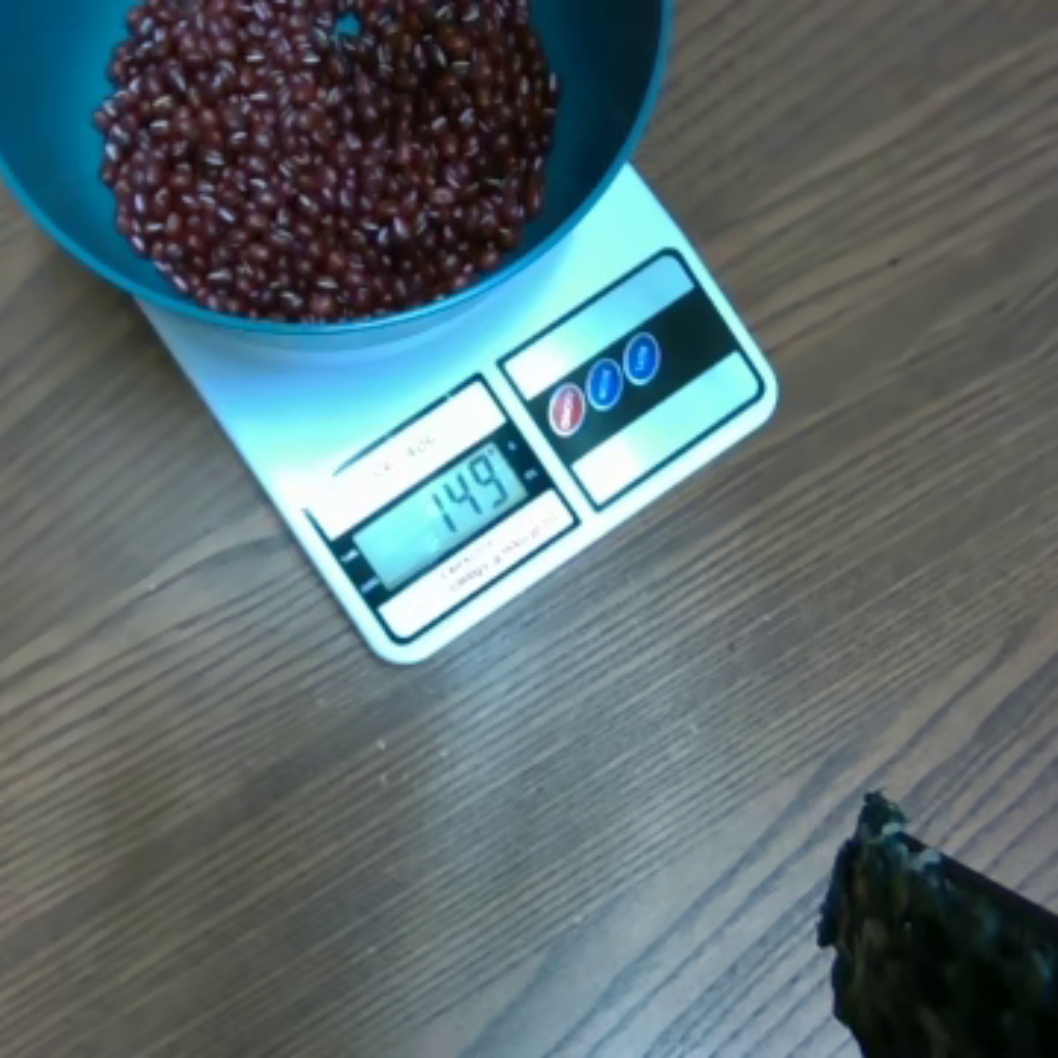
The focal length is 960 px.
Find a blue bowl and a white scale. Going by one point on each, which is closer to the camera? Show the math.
Blue bowl: pixel (36, 45), depth ≈ 24.6 cm
White scale: pixel (459, 445), depth ≈ 29.0 cm
Depths: 24.6 < 29.0
Closer to the camera: blue bowl
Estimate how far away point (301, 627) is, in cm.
30.2
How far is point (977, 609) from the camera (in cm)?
30.5
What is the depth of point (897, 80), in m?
0.33
